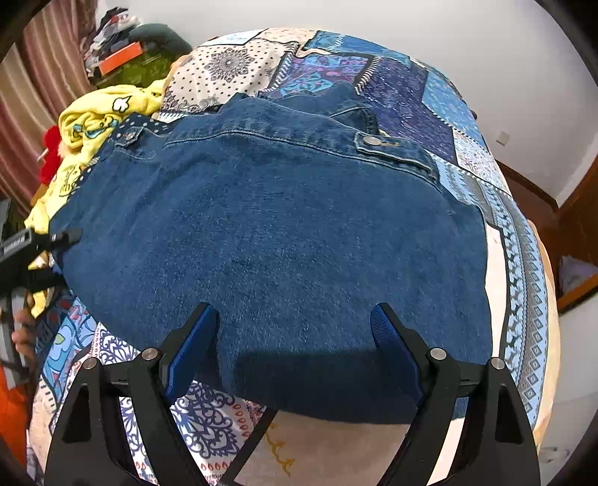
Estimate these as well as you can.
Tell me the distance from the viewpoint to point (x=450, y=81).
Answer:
16.4 inches
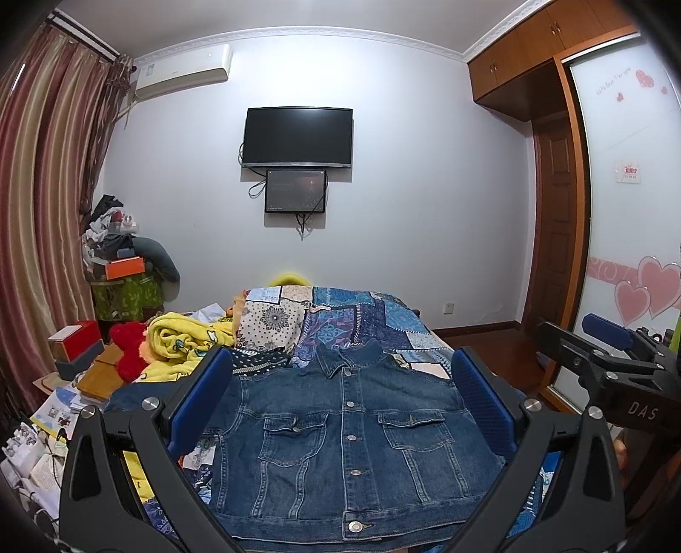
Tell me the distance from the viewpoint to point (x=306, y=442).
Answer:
15.3 inches
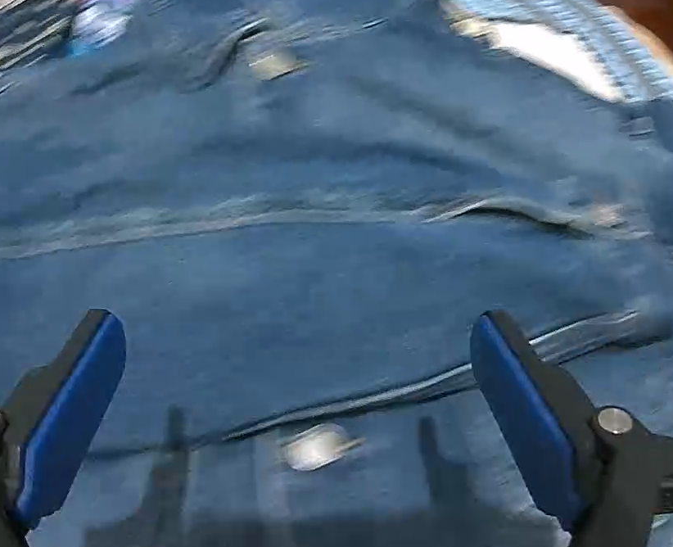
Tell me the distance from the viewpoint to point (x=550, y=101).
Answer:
11.8 inches
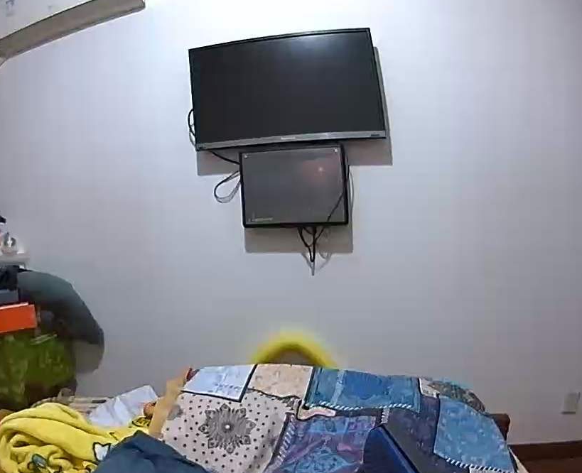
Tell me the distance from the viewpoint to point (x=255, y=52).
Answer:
63.5 inches
